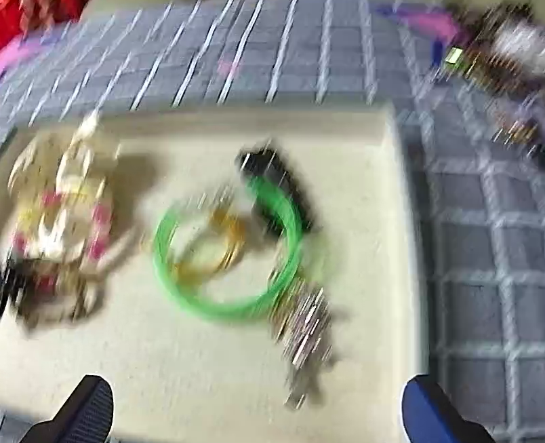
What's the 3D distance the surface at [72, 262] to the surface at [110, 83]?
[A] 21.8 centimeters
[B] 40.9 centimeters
[A] 21.8 centimeters
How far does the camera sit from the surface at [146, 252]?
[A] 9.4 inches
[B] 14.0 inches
[A] 9.4 inches
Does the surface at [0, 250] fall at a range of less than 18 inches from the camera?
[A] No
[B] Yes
[B] Yes
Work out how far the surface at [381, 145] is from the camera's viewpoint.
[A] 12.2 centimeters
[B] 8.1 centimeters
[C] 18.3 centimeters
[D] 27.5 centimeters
[D] 27.5 centimeters
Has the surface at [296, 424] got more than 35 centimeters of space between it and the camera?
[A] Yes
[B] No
[B] No
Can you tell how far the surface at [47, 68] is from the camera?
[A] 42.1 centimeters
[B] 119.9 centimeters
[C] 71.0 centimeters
[A] 42.1 centimeters
